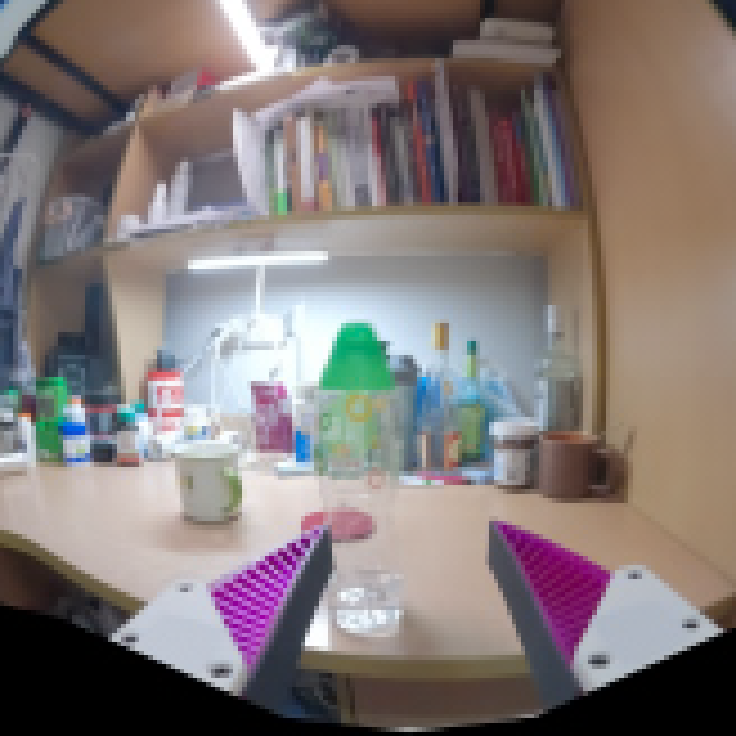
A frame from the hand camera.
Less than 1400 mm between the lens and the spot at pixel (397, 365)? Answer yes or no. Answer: Yes
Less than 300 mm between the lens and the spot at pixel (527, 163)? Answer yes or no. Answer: No
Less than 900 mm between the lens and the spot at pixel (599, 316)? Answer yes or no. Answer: Yes
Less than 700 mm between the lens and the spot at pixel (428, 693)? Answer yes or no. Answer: Yes
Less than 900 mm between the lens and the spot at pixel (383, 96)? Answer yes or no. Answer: Yes
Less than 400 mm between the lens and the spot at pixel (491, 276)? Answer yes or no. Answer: No
